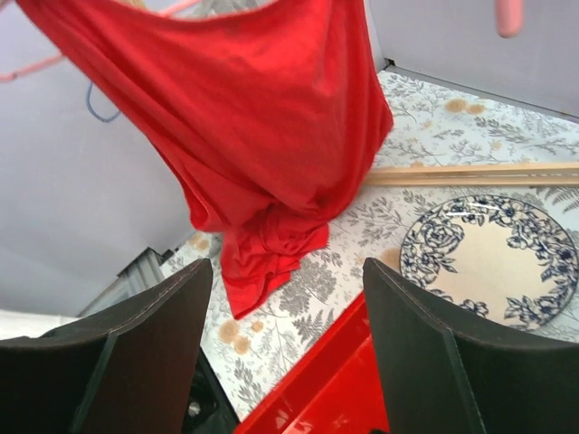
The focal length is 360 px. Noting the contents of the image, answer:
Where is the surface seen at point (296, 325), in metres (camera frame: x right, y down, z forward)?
(0.010, 0.167, 0.567)

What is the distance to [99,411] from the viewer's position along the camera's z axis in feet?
0.216

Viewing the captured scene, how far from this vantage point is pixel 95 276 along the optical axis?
786mm

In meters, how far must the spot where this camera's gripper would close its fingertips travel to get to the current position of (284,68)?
0.287

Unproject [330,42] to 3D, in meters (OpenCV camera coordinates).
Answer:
(0.046, -0.202, 0.401)

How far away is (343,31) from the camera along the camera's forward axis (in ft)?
1.333

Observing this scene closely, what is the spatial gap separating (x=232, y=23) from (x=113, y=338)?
337mm

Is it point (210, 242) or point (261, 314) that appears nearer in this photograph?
point (261, 314)

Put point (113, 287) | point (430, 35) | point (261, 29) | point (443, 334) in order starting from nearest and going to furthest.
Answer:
point (443, 334) < point (261, 29) < point (430, 35) < point (113, 287)

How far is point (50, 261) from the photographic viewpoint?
2.338 feet

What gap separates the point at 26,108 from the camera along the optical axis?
56.6 centimetres

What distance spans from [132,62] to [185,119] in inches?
3.06

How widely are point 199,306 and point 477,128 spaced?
2.189 ft

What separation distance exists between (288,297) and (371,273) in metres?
0.482

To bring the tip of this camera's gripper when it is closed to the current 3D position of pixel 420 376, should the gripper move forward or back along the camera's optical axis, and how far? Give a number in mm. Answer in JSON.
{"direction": "back", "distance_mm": 65}

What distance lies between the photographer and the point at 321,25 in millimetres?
376

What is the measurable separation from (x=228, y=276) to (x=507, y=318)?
1.440ft

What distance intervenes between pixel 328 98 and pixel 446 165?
30.9 centimetres

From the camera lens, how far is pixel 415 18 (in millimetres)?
724

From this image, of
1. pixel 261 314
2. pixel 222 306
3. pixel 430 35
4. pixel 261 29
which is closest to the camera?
pixel 261 29

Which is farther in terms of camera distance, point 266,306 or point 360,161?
point 266,306

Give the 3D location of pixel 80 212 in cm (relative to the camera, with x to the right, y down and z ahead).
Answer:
(-41.4, -1.6, 69.9)

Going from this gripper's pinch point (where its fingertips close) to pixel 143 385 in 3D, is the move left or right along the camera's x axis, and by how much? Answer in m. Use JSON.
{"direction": "left", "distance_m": 0.032}

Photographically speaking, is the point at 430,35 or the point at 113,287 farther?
the point at 113,287

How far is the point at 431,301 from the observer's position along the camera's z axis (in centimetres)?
9.5

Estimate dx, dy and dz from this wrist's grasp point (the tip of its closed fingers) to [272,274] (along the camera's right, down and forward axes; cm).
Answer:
(-2.8, 7.3, 46.7)

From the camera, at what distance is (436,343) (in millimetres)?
74
